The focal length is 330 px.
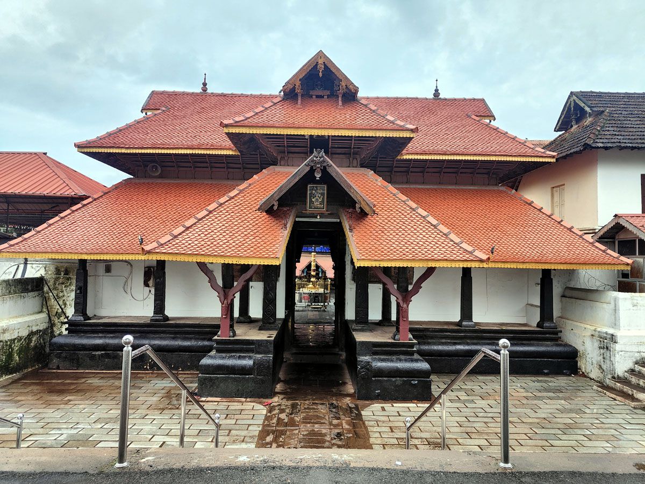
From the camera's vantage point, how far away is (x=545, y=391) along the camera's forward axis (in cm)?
710

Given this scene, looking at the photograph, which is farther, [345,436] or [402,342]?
[402,342]

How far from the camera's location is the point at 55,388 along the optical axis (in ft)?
22.9

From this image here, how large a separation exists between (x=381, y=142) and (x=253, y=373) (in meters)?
6.21

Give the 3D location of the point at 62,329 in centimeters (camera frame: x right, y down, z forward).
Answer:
(-703, 236, 903)

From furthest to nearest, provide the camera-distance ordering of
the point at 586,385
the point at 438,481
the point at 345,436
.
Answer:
the point at 586,385 → the point at 345,436 → the point at 438,481

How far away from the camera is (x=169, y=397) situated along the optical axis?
21.4ft

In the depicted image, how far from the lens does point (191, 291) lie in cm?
917

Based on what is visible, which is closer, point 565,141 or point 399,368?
point 399,368

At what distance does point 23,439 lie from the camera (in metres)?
4.95

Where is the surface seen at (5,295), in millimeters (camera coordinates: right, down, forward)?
(-7407, 1248, 7812)

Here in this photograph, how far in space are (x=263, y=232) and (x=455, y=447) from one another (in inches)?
196

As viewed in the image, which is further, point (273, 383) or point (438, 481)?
point (273, 383)

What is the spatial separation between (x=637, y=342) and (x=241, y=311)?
29.7ft

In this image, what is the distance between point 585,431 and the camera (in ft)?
17.9

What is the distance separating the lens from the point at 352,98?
9.46 metres

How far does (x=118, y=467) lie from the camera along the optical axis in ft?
9.81

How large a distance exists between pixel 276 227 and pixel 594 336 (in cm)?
773

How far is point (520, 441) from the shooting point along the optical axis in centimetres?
507

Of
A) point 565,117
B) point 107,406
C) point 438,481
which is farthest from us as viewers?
point 565,117

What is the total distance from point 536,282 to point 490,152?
3.80 meters

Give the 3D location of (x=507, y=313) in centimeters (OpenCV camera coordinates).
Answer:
(513, 199, 930)

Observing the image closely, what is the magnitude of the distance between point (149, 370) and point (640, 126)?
1557cm
